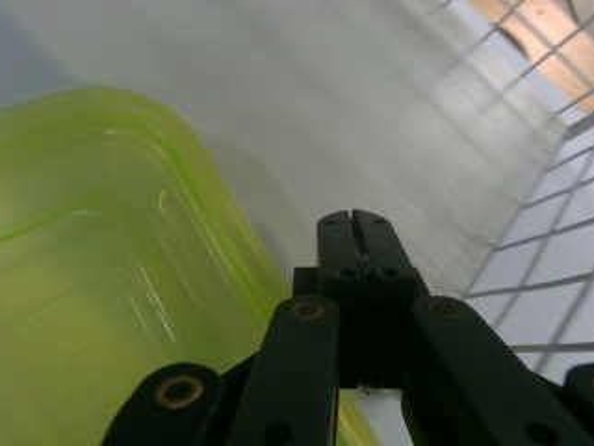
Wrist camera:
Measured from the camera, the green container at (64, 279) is 0.13 meters away.
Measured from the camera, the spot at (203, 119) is 0.14 meters away.
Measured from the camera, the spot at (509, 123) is 0.18 meters away.
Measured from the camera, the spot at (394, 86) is 0.17 meters away.
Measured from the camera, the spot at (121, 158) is 0.14 meters away.
